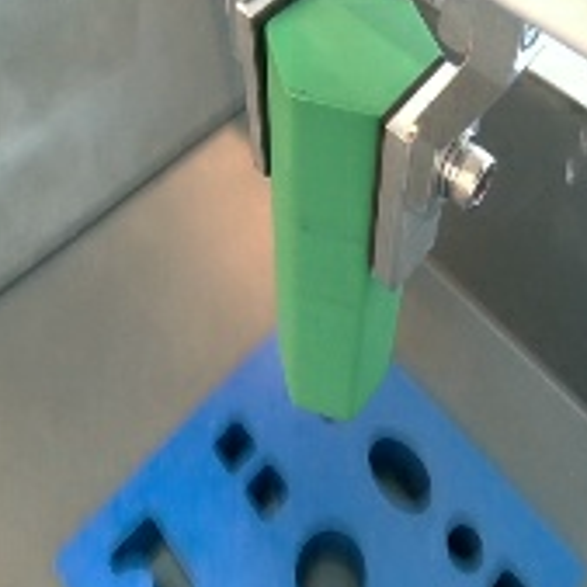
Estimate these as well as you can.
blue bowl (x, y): Not in view.
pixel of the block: [293, 501]
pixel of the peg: [328, 300]
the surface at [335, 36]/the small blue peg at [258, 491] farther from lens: Small blue peg not found.
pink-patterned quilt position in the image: Can't see any pink-patterned quilt.
